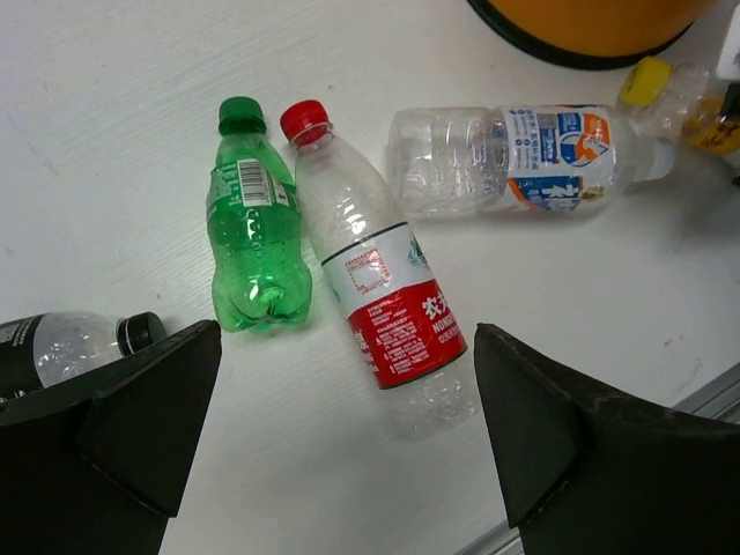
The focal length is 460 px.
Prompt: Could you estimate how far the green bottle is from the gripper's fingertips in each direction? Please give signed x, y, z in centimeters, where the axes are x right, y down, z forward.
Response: (-5.2, -2.0, 11.7)

